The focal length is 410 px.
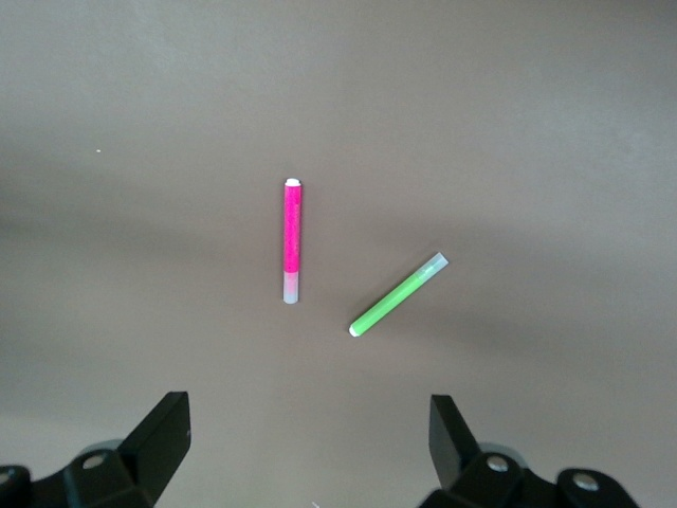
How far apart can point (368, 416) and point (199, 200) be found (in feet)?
1.060

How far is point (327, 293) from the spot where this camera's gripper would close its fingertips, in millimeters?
290

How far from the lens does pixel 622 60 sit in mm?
379

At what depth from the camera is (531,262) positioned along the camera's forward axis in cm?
44.1

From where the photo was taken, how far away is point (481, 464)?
105 mm

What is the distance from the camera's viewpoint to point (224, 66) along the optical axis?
383 mm

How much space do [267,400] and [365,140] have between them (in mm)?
326

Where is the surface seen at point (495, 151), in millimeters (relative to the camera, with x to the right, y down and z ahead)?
(154, -103, 406)

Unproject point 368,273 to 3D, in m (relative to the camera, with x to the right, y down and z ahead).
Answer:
(0.030, 0.019, 0.446)

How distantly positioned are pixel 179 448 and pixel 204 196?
31.8 centimetres

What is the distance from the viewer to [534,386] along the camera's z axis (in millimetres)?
490

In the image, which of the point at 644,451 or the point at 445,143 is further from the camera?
the point at 644,451

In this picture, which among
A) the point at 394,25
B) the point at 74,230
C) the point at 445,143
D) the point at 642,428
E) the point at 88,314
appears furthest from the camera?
the point at 642,428

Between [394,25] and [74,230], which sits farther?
[74,230]

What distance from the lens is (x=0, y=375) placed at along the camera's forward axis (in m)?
0.488

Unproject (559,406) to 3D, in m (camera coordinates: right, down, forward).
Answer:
(0.268, 0.186, 0.499)

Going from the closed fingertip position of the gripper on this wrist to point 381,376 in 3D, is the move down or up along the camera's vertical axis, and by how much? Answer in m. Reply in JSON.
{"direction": "down", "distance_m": 0.083}

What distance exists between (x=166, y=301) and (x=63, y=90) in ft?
0.760

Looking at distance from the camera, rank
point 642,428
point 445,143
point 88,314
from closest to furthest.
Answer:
point 445,143
point 88,314
point 642,428

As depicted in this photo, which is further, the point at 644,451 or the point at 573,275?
the point at 644,451

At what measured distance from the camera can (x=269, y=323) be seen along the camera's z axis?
1.526ft

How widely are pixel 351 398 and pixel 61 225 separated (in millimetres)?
377

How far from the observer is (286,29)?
0.373m

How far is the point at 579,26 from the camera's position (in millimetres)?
371

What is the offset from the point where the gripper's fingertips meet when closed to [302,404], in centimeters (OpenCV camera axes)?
(-3.7, 12.2, 33.5)

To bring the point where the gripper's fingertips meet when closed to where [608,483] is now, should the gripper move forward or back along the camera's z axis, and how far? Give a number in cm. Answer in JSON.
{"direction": "back", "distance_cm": 6.8}

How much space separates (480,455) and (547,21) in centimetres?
40.2
